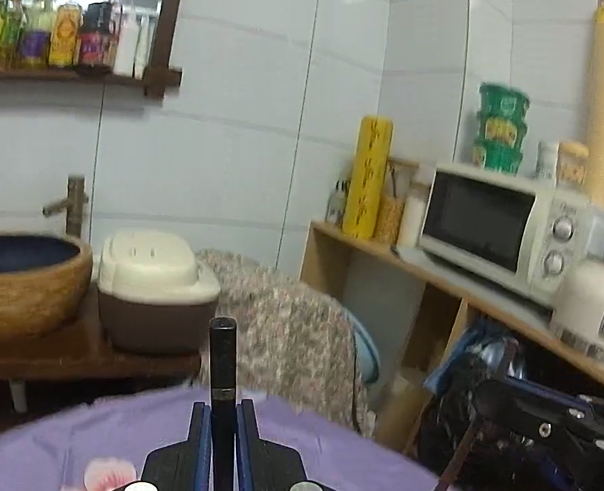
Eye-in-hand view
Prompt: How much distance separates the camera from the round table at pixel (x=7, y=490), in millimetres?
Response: Around 309 mm.

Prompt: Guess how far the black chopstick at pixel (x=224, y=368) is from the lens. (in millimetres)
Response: Around 105 mm.

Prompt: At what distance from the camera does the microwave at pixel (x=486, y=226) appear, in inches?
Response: Around 35.7 in.

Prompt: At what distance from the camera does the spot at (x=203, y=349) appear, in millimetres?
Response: Around 780 mm.

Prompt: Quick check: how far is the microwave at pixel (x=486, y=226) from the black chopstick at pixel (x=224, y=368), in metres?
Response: Around 0.926 m.

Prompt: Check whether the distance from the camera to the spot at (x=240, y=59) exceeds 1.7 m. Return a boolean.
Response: False

